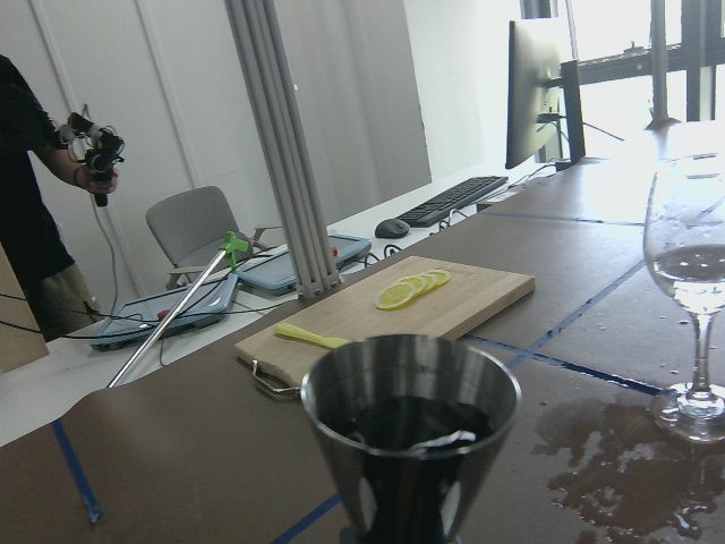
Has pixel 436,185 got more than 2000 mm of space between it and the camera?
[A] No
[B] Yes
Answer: A
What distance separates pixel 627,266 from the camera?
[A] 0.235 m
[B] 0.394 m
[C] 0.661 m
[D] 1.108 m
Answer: C
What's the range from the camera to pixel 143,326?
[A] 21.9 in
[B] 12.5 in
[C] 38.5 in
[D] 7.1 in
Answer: C
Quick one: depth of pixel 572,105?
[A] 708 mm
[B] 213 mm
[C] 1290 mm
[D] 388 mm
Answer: C
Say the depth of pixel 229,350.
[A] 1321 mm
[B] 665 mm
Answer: B
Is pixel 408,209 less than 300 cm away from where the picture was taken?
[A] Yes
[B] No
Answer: A
